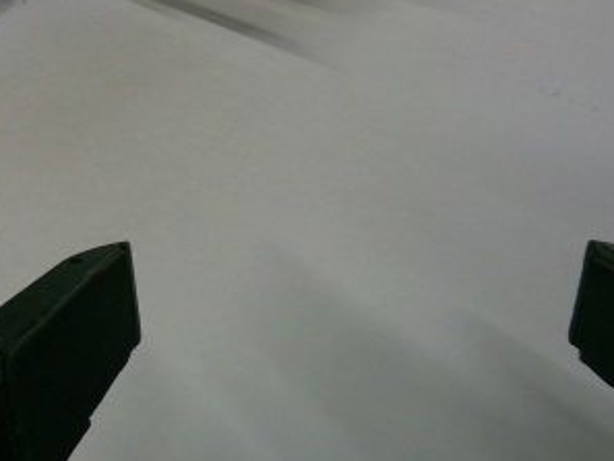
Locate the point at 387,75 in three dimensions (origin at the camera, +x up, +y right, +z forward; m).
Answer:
(0.067, 0.035, 0.193)

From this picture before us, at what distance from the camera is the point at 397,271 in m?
0.14

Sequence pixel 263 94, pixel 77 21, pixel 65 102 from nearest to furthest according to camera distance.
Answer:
pixel 263 94, pixel 65 102, pixel 77 21

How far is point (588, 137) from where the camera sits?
0.15 m

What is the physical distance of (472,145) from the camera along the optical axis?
0.16 metres

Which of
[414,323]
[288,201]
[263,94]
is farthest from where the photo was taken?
[263,94]

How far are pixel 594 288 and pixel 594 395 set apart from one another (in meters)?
0.04

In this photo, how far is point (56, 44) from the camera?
26.4 cm

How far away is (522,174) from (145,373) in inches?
5.33

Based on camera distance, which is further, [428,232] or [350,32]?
[350,32]

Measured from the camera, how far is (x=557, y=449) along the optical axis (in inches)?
4.07

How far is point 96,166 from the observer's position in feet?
0.63

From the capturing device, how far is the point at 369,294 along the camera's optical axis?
13.5 cm

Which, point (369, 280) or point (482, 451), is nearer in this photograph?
point (482, 451)

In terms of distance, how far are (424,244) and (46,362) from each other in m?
0.11

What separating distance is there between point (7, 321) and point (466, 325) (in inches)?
4.19

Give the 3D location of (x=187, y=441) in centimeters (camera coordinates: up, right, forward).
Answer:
(-5.6, -3.2, 12.0)

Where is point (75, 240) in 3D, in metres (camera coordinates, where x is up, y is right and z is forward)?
(-0.004, -0.087, 0.170)

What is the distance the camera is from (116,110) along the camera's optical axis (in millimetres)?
214

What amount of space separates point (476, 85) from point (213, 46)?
5.23 inches

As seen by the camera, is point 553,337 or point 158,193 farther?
point 158,193

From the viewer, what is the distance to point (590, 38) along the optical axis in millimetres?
183

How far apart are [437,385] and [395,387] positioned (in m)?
0.01
